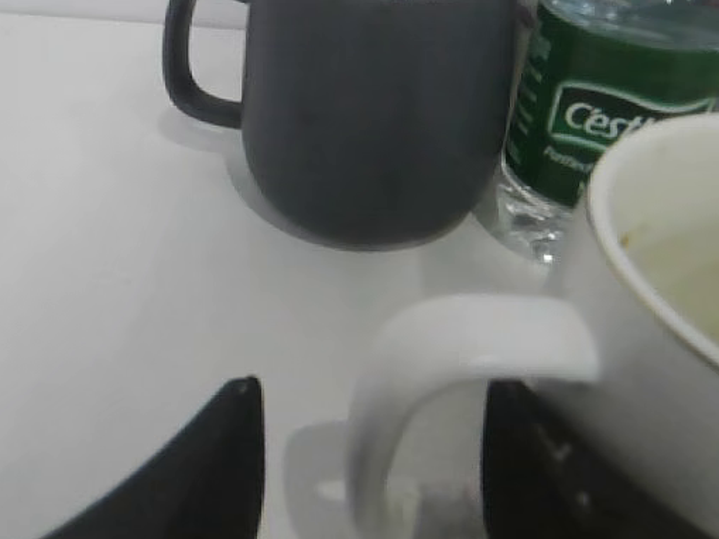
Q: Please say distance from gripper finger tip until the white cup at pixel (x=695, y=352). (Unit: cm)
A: Around 5.7cm, I'd say.
